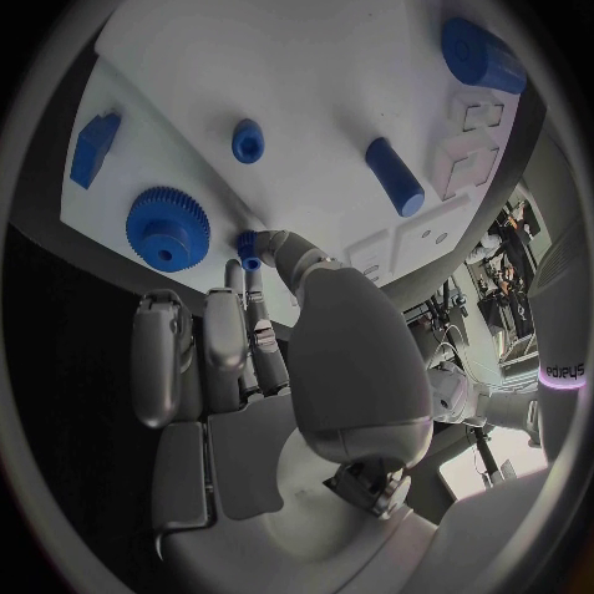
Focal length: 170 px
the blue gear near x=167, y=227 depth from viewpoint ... 7.8 centimeters
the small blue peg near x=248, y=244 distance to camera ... 11.9 centimeters
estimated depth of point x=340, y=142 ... 7.1 centimeters
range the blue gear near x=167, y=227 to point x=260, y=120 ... 7.1 centimeters
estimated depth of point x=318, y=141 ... 6.9 centimeters
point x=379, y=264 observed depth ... 20.8 centimeters
